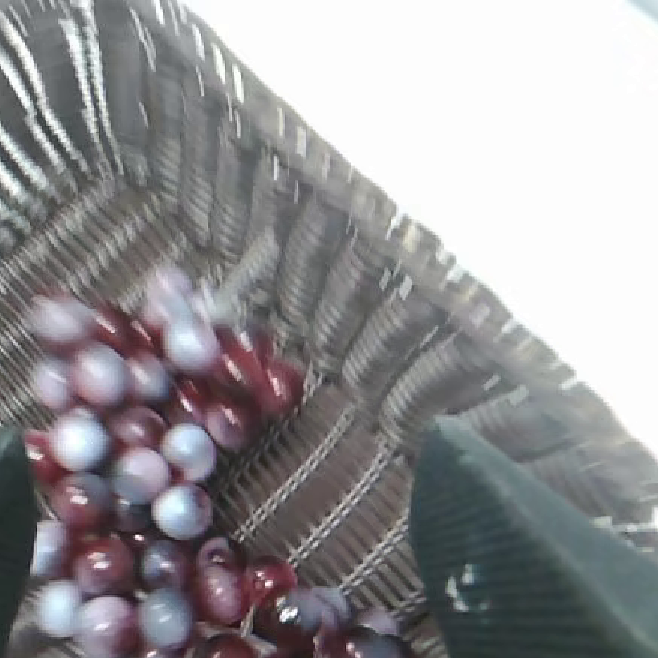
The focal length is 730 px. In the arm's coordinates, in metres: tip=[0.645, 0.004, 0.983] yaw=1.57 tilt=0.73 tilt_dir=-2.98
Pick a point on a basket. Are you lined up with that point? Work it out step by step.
Basket: pixel (245, 194)
Spot straight below the gripper: (281, 524)
Gap right in the picture ≈ -0.008 m
Gap up in the picture ≈ 0.117 m
Picture right, in the arm's axes = (cos(yaw), sin(yaw)) = (cos(1.57), sin(1.57)) = (0.001, 1.000)
Picture up, in the arm's axes = (-sin(yaw), cos(yaw)) = (-1.000, 0.001)
Move = gap right × picture right + gap up × picture up = -0.008 × (0.001, 1.000) + 0.117 × (-1.000, 0.001) = (-0.117, -0.008) m
Goal = tip + move = (0.645, 0.004) + (-0.117, -0.008) = (0.528, -0.004) m
Distance to move = √((-0.117)² + (-0.008)²) = 0.117 m
Lined up (within 0.02 m)? 0.117 ≥ 0.02, so no
